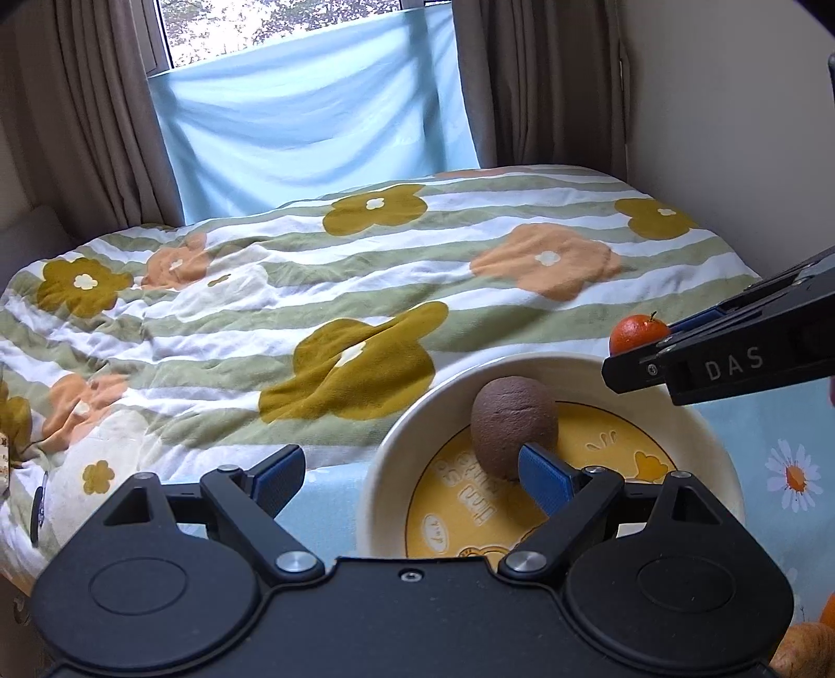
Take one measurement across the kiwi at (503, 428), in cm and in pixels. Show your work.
True size ≈ 4.7 cm
Opposite edges: (469, 428), (558, 428)
Apparent size = 558 - 469 = 89 px
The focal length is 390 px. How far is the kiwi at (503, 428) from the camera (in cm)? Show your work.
Depth = focal length × true size / apparent size = 390 × 4.7 / 89 = 20.6 cm
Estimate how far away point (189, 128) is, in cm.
105.6
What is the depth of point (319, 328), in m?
0.645
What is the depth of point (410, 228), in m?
0.830
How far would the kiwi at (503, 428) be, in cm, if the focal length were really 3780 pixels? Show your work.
Depth = focal length × true size / apparent size = 3780 × 4.7 / 89 = 199.6 cm
